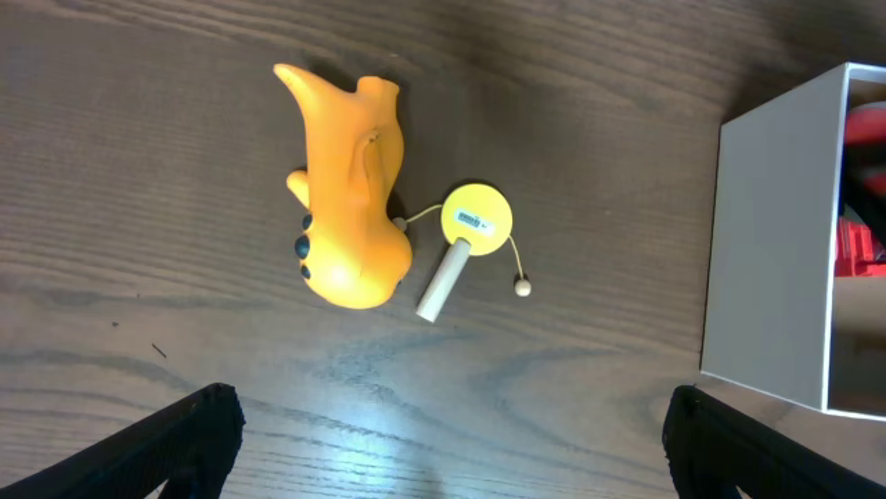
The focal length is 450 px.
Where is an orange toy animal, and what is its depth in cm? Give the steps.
Pixel: (352, 247)
Edge pixels: (337, 88), (361, 309)
Size in the image = √((361 - 337)² + (309 - 88)²) = 222 px
Actual size ≈ 13.1 cm
Depth = focal length · actual size / size in the image = 450 · 13.1 / 222 = 26.6 cm
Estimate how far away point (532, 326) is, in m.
0.320
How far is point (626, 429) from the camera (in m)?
0.320
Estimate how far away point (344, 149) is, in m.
0.254
